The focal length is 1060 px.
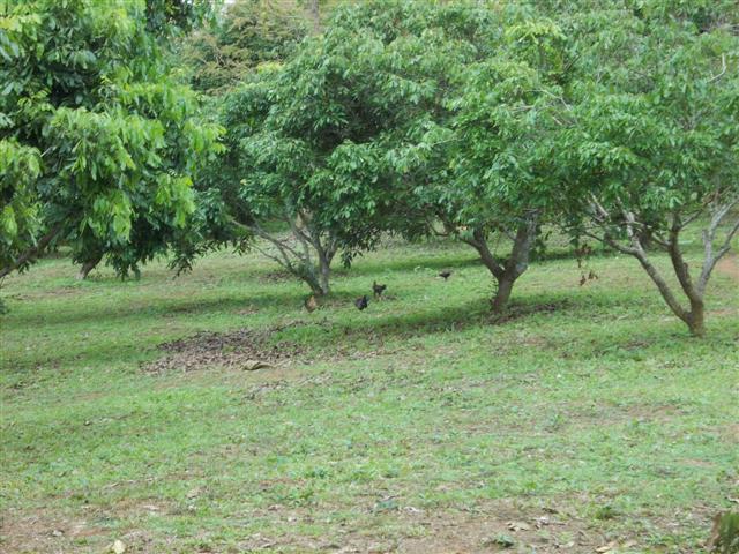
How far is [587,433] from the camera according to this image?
31.1ft

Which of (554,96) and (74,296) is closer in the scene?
(554,96)

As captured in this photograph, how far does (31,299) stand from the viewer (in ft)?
87.6

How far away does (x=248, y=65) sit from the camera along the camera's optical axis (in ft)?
128

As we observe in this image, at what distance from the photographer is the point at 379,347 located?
16.3 meters

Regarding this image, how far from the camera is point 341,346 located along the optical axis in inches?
663

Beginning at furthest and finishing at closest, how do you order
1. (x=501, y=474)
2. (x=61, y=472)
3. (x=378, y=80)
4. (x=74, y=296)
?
(x=74, y=296) → (x=378, y=80) → (x=61, y=472) → (x=501, y=474)

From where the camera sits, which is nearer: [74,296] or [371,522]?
[371,522]

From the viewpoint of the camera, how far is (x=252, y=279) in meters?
28.0

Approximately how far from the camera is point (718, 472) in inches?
311

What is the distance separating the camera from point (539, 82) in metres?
13.5

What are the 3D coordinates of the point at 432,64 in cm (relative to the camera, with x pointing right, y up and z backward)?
(94, 319, -1585)

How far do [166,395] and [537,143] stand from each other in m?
5.71

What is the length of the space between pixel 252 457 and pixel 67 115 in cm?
348

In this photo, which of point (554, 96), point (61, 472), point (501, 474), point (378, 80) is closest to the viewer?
point (501, 474)

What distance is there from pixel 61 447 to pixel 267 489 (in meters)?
3.55

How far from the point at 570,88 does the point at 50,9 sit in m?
7.49

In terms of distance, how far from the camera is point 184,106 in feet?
30.0

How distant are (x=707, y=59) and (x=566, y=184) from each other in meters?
2.23

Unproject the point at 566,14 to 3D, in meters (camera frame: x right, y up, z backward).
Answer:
(2.90, 3.87, -15.56)

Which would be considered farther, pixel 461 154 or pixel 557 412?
pixel 461 154

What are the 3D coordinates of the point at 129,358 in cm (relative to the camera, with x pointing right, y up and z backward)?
(-396, -135, -1748)

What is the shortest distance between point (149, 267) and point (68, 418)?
2055cm
